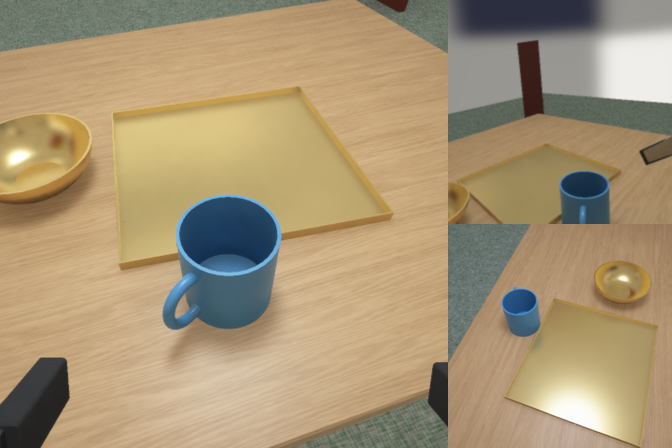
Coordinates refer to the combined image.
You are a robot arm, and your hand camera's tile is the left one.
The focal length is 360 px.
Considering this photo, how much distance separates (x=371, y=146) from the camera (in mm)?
516

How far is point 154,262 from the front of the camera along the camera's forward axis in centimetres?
38.5

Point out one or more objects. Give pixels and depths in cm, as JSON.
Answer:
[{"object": "tray", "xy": [234, 159], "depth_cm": 49.7}, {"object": "mug", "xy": [224, 249], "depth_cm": 38.2}, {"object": "bowl", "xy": [25, 158], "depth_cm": 49.5}]

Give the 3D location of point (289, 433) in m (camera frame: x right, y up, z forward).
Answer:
(0.050, -0.161, 0.282)

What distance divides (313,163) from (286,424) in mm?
319

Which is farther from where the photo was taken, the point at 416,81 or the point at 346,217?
the point at 416,81

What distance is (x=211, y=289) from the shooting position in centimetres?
29.0

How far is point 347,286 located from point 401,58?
53.4cm

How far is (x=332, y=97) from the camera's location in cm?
60.4

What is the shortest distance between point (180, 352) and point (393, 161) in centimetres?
37.2

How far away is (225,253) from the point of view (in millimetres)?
389

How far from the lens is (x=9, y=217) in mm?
434

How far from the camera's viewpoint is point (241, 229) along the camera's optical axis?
0.35m

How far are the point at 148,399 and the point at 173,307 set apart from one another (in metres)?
0.09

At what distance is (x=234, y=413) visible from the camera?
0.956 ft

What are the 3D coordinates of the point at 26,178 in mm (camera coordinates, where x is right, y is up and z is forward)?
(-263, 60, 473)

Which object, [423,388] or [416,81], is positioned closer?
[423,388]

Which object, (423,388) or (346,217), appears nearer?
(423,388)
